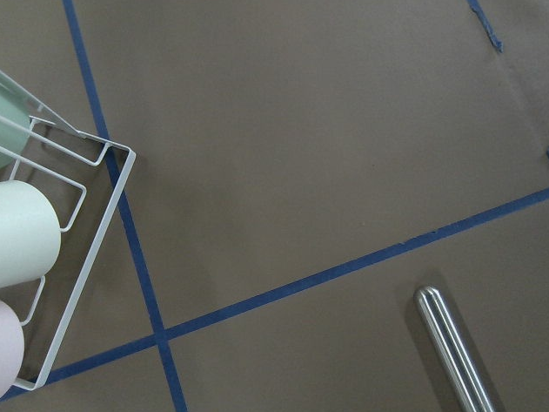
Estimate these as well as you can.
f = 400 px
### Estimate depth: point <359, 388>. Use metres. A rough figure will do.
0.35 metres

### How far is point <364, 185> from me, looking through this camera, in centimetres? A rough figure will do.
38 centimetres

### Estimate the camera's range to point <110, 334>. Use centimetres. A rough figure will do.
36 centimetres

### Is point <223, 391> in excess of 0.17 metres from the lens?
Yep

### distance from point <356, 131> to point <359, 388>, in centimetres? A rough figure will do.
23 centimetres

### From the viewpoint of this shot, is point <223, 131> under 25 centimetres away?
Nope

